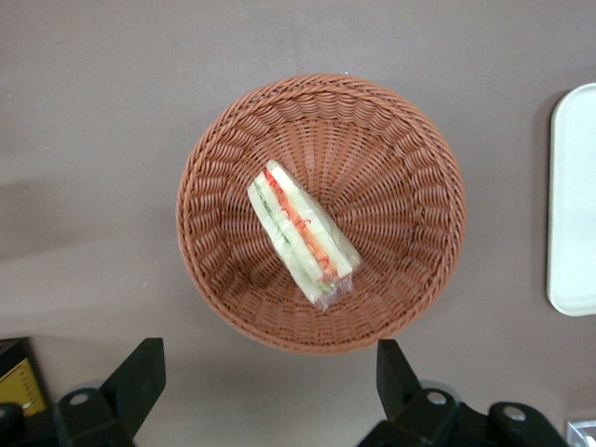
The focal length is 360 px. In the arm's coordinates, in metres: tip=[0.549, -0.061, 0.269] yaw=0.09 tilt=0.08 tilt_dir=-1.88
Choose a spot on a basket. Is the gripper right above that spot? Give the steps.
Basket: pixel (399, 185)
Going straight down, the gripper lands at: (291, 243)
Error right in the picture: about 0.115 m
Error up in the picture: about 0.041 m
Picture right, in the arm's axes = (cos(yaw), sin(yaw)) = (cos(0.09), sin(0.09)) = (0.996, 0.090)
Picture up, in the arm's axes = (-sin(yaw), cos(yaw)) = (-0.090, 0.996)
Move = error right * picture right + error up * picture up = 0.115 * (0.996, 0.090) + 0.041 * (-0.090, 0.996) = (0.111, 0.051) m
Target = tip + move = (0.549, -0.061) + (0.111, 0.051) = (0.660, -0.010) m
Distance to move = sqrt(0.111^2 + 0.051^2) = 0.122 m
Lined up (within 0.02 m)? 0.122 >= 0.02, so no
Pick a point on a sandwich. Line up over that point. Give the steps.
Sandwich: pixel (304, 233)
Going straight down, the gripper lands at: (291, 243)
Error right in the picture: about 0.012 m
Error up in the picture: about 0.009 m
Picture right, in the arm's axes = (cos(yaw), sin(yaw)) = (cos(0.09), sin(0.09)) = (0.996, 0.090)
Picture up, in the arm's axes = (-sin(yaw), cos(yaw)) = (-0.090, 0.996)
Move = error right * picture right + error up * picture up = 0.012 * (0.996, 0.090) + 0.009 * (-0.090, 0.996) = (0.011, 0.010) m
Target = tip + move = (0.549, -0.061) + (0.011, 0.010) = (0.560, -0.051) m
Distance to move = sqrt(0.011^2 + 0.010^2) = 0.015 m
Already lined up (within 0.02 m)? 0.015 < 0.02, so yes
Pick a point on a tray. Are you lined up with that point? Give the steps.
Tray: pixel (573, 199)
Going straight down, the gripper lands at: (291, 243)
Error right in the picture: about 0.316 m
Error up in the picture: about 0.022 m
Picture right, in the arm's axes = (cos(yaw), sin(yaw)) = (cos(0.09), sin(0.09)) = (0.996, 0.090)
Picture up, in the arm's axes = (-sin(yaw), cos(yaw)) = (-0.090, 0.996)
Move = error right * picture right + error up * picture up = 0.316 * (0.996, 0.090) + 0.022 * (-0.090, 0.996) = (0.313, 0.050) m
Target = tip + move = (0.549, -0.061) + (0.313, 0.050) = (0.862, -0.011) m
Distance to move = sqrt(0.313^2 + 0.050^2) = 0.317 m
Lined up (within 0.02 m)? 0.317 >= 0.02, so no
